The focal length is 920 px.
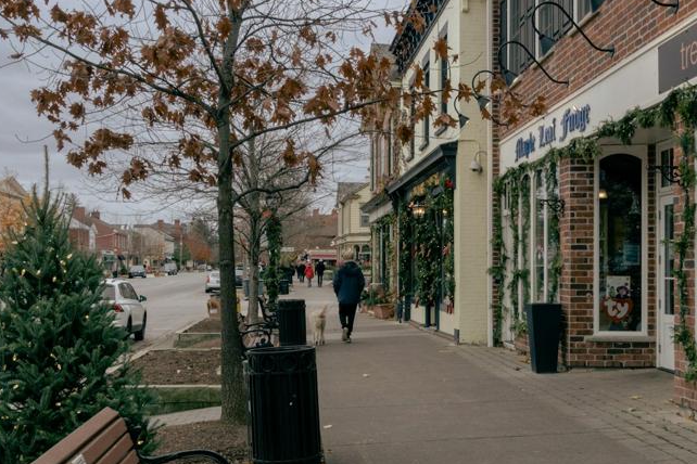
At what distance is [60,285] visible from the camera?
5579mm

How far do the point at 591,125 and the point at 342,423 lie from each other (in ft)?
16.5

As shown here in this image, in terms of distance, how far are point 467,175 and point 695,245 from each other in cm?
932

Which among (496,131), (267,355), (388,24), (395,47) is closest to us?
(267,355)

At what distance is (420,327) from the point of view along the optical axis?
21622 mm

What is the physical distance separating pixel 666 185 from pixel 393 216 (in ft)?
54.5

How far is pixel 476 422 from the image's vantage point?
28.1 feet

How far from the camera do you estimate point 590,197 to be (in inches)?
469

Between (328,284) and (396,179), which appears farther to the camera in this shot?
(328,284)

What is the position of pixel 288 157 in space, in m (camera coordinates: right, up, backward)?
(-0.48, 0.59, -7.42)

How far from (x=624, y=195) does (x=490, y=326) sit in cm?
507

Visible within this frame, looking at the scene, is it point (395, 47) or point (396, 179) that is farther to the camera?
point (396, 179)

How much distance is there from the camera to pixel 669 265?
1098cm

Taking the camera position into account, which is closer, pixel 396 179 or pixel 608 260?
pixel 608 260

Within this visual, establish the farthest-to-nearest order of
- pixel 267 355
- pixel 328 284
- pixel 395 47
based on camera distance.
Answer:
1. pixel 328 284
2. pixel 395 47
3. pixel 267 355

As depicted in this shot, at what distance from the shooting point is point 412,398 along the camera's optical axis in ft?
33.4

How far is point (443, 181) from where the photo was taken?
61.9 ft

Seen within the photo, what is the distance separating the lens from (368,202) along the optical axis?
33921mm

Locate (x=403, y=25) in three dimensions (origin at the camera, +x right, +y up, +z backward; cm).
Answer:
(51, 190, -846)

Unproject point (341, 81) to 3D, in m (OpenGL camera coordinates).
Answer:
(-0.05, 1.28, -7.85)

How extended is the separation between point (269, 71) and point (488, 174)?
908 centimetres

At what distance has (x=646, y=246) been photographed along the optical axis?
11.8 m

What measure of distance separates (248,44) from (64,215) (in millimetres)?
3426
